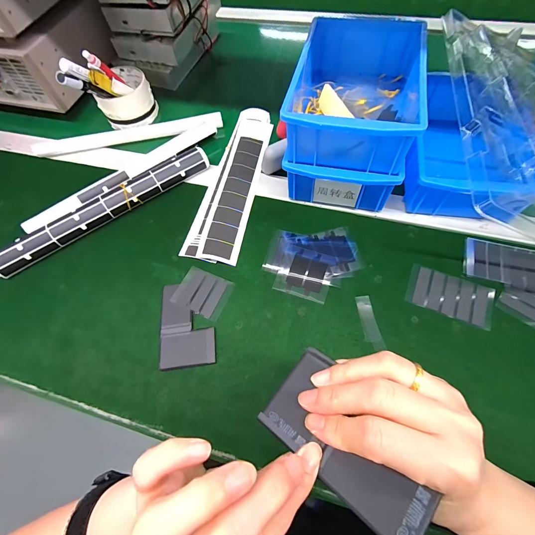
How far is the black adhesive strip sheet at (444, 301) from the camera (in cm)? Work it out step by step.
Opposite edges: (409, 282), (492, 310)
Real size ≈ 9.6 cm
Apparent size = √((492 − 409)² + (310 − 282)²) = 88 px
Focal length ≈ 290 px
Depth = focal length × real size ÷ apparent size = 290 × 9.6 ÷ 88 = 31.6 cm
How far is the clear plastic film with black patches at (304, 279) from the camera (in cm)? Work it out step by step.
Opposite edges: (277, 273), (328, 289)
Real size ≈ 6.3 cm
Apparent size = √((328 − 277)² + (289 − 273)²) = 53 px
Depth = focal length × real size ÷ apparent size = 290 × 6.3 ÷ 53 = 34.5 cm
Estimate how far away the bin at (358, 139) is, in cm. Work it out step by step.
Opposite edges: (359, 17), (359, 171)
Real size ≈ 17.9 cm
Apparent size = 171 − 17 = 154 px
Depth = focal length × real size ÷ apparent size = 290 × 17.9 ÷ 154 = 33.7 cm
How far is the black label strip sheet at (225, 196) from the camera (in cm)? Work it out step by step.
Opposite edges: (251, 107), (206, 261)
Real size ≈ 22.5 cm
Apparent size = √((251 − 206)² + (261 − 107)²) = 160 px
Depth = focal length × real size ÷ apparent size = 290 × 22.5 ÷ 160 = 40.8 cm
